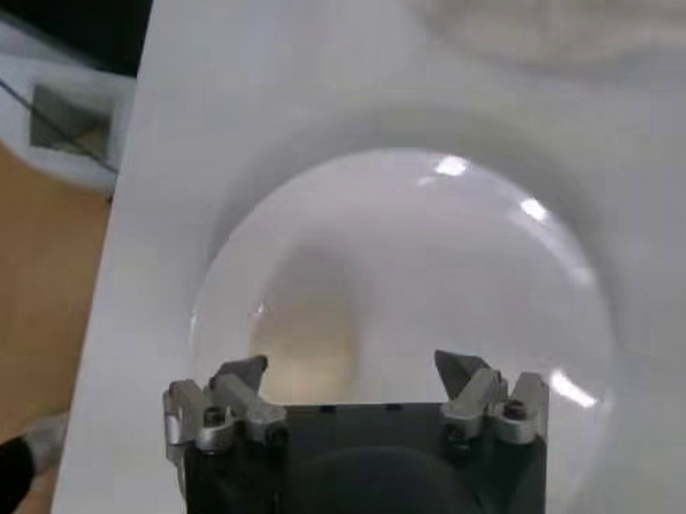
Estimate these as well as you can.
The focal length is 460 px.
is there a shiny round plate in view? yes, there is
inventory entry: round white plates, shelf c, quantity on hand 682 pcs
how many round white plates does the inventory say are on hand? the inventory lists 682 pcs on hand.
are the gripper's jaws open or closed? open
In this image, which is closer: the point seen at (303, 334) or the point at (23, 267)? The nearer one is the point seen at (303, 334).
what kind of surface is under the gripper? a white tabletop
